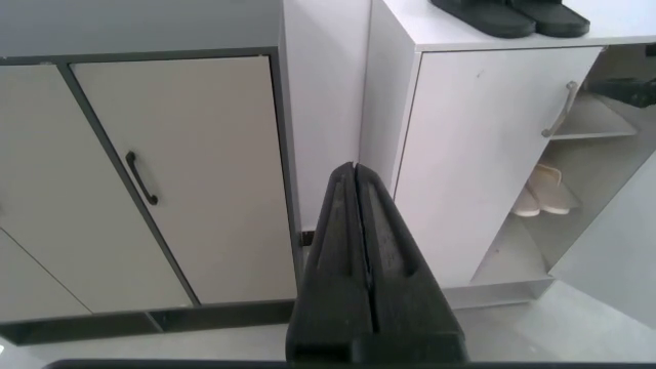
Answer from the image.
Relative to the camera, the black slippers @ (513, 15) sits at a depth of 17 in.
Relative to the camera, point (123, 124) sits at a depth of 18 in.
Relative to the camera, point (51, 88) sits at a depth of 16 in.
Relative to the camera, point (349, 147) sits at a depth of 33 in.
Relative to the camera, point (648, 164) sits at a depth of 23 in.
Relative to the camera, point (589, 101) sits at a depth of 26 in.
